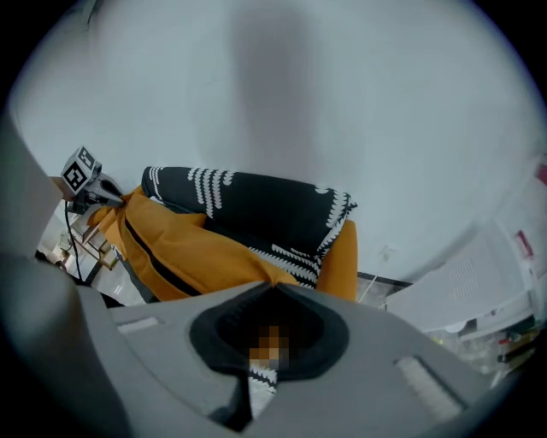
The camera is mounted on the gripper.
(1) What's the z-distance of pixel column 164, row 141 from the camera? Answer in a sentence.
Solution: It's 57.7 centimetres away.
(2) What's the camera depth reading for pixel column 279, row 145? Tell me briefly.
Solution: About 40.1 centimetres.
(3) quick check: pixel column 271, row 196 or pixel column 372, row 125 closer to cam? Tell me briefly.
Solution: Looks like pixel column 372, row 125.
(4) Is pixel column 242, row 201 or is pixel column 352, row 150 the farther one from the camera? Answer in a sentence.
Solution: Pixel column 242, row 201 is further.
(5) What's the range from the camera to pixel column 326, row 274? Tell me briefly.
Solution: About 39.0 centimetres from the camera.
